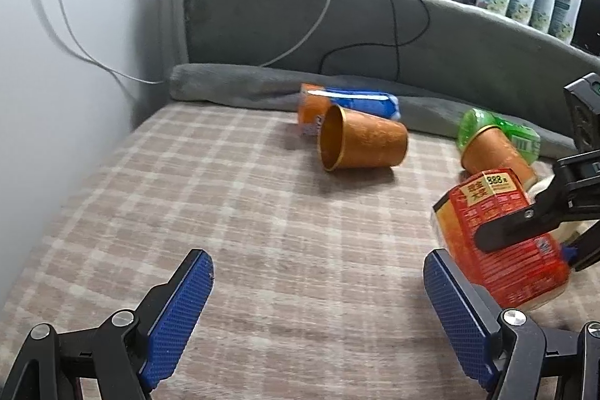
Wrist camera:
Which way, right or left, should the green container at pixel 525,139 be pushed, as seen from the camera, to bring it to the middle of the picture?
left
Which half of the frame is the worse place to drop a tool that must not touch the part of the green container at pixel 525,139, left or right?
right
